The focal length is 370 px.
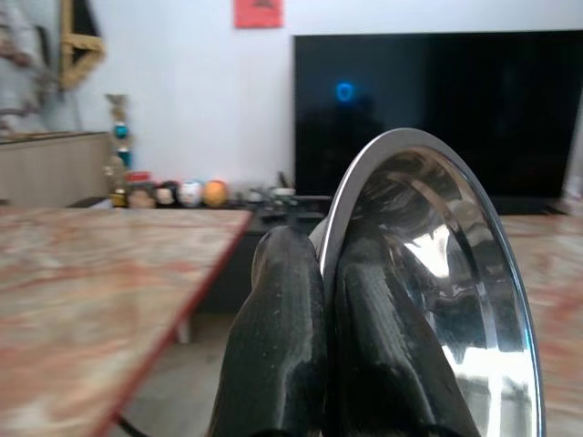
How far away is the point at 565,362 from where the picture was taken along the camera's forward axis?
0.374 m

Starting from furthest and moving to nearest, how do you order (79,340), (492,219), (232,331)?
(79,340), (492,219), (232,331)

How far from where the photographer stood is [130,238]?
2.606 ft

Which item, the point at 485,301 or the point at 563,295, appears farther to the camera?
the point at 563,295

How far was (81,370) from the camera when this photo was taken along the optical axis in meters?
0.376

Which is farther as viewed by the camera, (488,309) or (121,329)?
(121,329)

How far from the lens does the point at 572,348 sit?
1.298ft

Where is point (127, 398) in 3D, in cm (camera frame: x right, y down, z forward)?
(-15.4, 17.0, 34.2)

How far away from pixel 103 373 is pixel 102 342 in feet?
0.201

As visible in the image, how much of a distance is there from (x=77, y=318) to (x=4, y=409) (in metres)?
0.152

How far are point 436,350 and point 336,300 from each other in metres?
0.022

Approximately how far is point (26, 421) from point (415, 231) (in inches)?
14.31

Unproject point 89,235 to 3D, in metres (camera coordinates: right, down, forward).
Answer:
(-0.454, 0.038, 0.816)

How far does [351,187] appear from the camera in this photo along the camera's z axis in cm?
9.8

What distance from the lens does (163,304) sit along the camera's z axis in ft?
1.663

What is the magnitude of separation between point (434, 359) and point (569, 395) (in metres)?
0.383

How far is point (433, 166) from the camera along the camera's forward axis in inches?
6.38

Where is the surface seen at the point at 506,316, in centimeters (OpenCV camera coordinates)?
(10.9, 5.0, 18.3)

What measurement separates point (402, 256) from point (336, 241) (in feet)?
0.343

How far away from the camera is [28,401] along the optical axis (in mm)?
336

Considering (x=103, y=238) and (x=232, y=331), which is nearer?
(x=232, y=331)

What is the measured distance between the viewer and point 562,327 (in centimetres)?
43.4

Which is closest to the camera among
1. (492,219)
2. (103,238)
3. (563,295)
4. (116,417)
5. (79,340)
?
(492,219)
